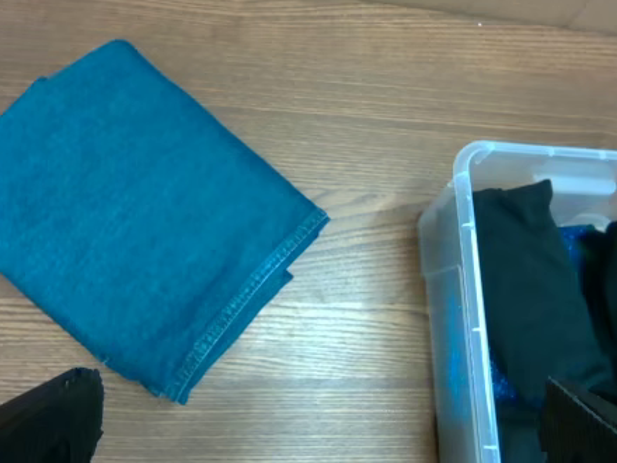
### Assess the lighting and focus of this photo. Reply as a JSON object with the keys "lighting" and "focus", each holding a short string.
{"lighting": "adequately lit, with a soft sheen on the wood surface", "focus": "mostly clear, with slight softness"}

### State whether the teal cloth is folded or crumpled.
The teal cloth is folded and lying flat.

### Are the camera and the spot at pixel (x=32, y=10) more than 1000 millimeters apart?
No.

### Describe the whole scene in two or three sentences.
A folded teal cloth lies on a brown wood-grain surface at the left. On the right is a clear plastic bin holding dark fabric and something blue. Black gripper fingers show at the lower left and lower right edges.

